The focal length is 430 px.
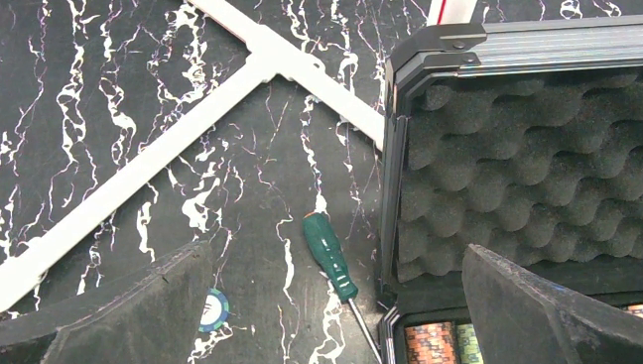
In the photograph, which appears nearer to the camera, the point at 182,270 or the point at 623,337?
the point at 623,337

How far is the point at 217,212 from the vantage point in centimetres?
43.7

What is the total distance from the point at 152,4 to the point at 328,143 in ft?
0.963

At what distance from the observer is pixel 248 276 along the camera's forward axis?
0.411 meters

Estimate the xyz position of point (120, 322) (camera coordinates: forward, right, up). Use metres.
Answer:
(0.091, -0.042, -0.030)

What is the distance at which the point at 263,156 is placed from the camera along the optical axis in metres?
0.460

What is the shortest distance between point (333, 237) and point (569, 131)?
0.224m

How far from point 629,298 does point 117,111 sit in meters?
0.541

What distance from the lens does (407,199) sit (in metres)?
0.272

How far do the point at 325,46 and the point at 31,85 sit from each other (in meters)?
0.341

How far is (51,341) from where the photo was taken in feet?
0.228

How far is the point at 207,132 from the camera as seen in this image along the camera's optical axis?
0.474 meters

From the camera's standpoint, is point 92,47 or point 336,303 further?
point 92,47

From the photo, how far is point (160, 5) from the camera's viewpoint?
1.794ft

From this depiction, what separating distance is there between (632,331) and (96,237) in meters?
0.457

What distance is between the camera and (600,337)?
68mm

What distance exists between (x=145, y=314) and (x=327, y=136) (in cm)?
37.7

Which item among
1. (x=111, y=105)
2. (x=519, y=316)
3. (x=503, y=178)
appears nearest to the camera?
(x=519, y=316)

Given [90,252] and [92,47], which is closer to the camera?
[90,252]

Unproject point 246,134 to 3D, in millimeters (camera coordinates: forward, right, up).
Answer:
(471, -80, 51)

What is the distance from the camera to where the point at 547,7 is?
1.724 ft

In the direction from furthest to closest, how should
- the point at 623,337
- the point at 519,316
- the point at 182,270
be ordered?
the point at 182,270 → the point at 519,316 → the point at 623,337

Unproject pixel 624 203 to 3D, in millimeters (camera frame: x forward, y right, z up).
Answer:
(292, 216, -15)
